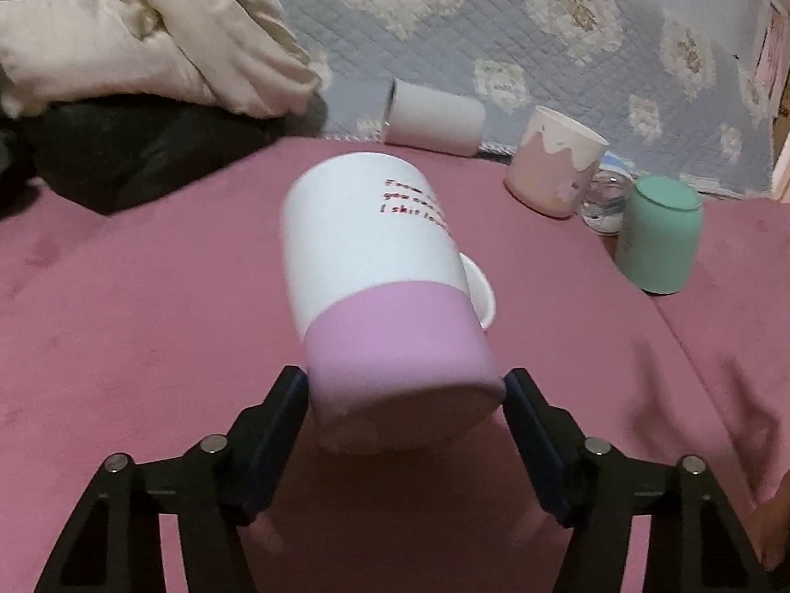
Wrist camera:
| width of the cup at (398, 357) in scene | 5.8 cm |
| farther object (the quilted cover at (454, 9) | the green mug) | the quilted cover |
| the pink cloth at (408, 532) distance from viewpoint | 10.8 cm |
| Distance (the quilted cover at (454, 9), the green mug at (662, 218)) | 41.8 cm |
